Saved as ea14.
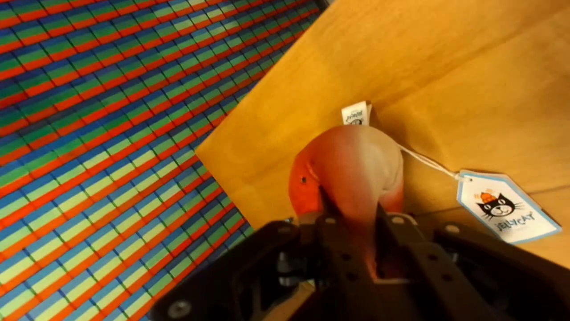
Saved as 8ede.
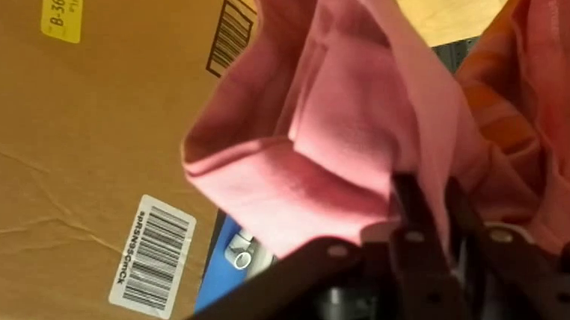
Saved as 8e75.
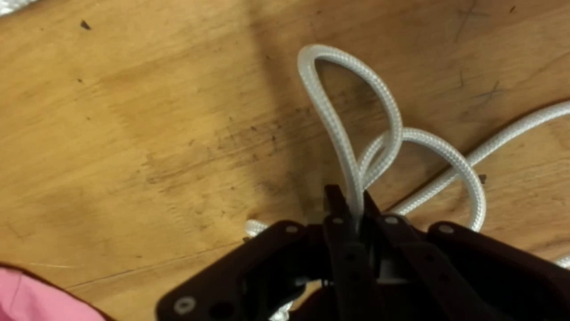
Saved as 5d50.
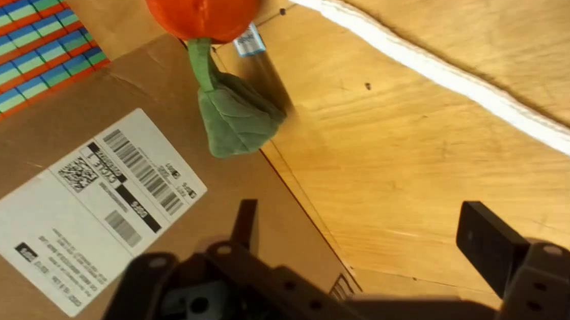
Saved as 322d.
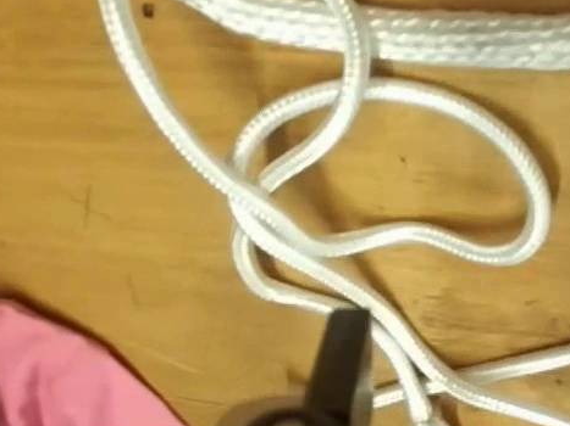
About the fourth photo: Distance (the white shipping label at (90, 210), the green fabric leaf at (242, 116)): 14.5 centimeters.
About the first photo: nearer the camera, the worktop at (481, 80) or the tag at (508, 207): The worktop.
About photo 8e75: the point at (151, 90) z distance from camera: 16.6 centimeters.
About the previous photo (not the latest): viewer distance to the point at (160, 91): 36.0 centimeters.
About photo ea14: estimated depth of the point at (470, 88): 16.1 centimeters.
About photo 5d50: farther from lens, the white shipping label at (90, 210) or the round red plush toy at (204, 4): The white shipping label.
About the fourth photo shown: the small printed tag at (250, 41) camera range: 32.5 centimeters.
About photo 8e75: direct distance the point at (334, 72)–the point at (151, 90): 9.2 centimeters.
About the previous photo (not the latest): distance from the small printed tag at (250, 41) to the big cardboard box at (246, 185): 15.1 centimeters.
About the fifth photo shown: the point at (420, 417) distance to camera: 30.7 centimeters.
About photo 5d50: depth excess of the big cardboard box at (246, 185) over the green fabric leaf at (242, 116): 9.7 centimeters.
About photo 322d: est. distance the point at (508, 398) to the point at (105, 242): 15.0 centimeters.
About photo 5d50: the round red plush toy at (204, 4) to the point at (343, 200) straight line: 23.1 centimeters.
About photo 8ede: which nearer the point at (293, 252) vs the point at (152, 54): The point at (293, 252).
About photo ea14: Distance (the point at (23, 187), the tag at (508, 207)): 60.3 centimeters.
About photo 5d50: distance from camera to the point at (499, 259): 12.9 centimeters.
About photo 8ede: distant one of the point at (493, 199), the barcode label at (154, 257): The barcode label at (154, 257).
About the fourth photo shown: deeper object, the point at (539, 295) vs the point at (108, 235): The point at (108, 235).
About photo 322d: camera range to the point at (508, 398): 29.2 centimeters.
